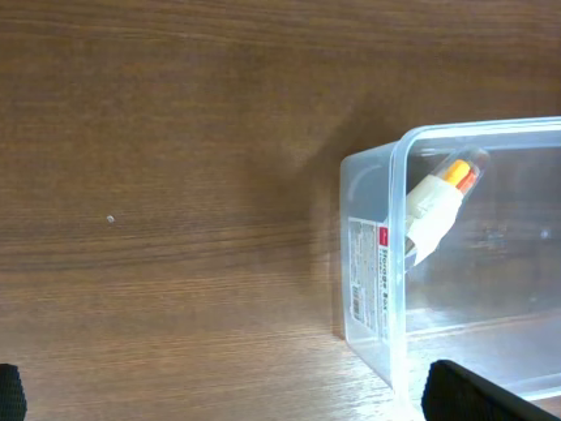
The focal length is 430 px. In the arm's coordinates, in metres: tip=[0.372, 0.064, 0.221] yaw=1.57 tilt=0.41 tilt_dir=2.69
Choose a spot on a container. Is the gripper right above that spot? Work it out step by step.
Container: at (517, 304)
Going straight down, the gripper lands at: (168, 252)
Error right in the picture ≈ 0.327 m
Error up in the picture ≈ -0.056 m
Picture right, in the arm's axes = (cos(yaw), sin(yaw)) = (cos(1.57), sin(1.57)) = (0.001, 1.000)
Picture up, in the arm's axes = (-sin(yaw), cos(yaw)) = (-1.000, 0.001)
Move = error right × picture right + error up × picture up = 0.327 × (0.001, 1.000) + (-0.056) × (-1.000, 0.001) = (0.056, 0.327) m
Goal = tip + move = (0.372, 0.064) + (0.056, 0.327) = (0.428, 0.391) m
Length of the move = √(0.056² + 0.327²) = 0.332 m
Lined up (within 0.02 m)? 0.332 ≥ 0.02, so no
